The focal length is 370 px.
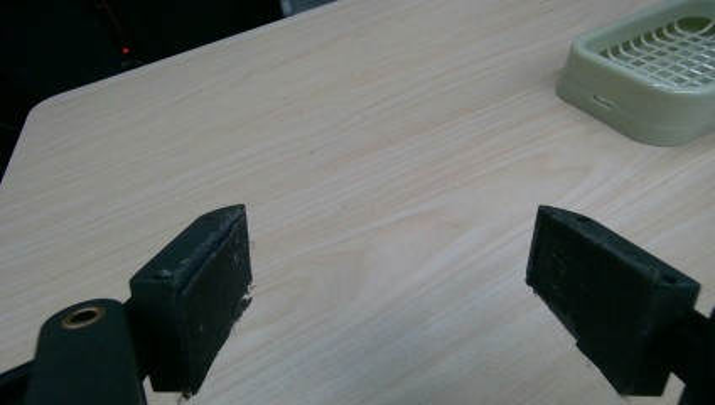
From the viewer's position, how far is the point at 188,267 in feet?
0.223

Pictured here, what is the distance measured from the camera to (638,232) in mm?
173

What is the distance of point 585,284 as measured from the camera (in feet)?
0.260

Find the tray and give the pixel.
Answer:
(650,71)

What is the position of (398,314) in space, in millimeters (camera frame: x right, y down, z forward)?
(19, 51, 166)

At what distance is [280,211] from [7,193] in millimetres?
235

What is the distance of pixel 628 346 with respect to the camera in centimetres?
7.0

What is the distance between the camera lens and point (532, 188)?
0.202 m

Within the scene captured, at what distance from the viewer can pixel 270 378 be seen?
0.515 ft

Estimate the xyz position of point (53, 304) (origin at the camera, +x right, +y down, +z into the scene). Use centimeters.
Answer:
(-17.1, 5.7, 20.3)

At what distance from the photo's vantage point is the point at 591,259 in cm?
7.7

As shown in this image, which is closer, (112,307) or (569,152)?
(112,307)

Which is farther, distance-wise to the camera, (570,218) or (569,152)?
(569,152)

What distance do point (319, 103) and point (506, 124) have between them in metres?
0.142

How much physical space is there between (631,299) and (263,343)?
0.476 feet

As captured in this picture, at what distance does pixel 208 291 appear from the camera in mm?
74

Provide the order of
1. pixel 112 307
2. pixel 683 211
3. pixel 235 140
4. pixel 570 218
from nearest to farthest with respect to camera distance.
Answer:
pixel 112 307 < pixel 570 218 < pixel 683 211 < pixel 235 140

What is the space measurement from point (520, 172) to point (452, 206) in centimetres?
4.6
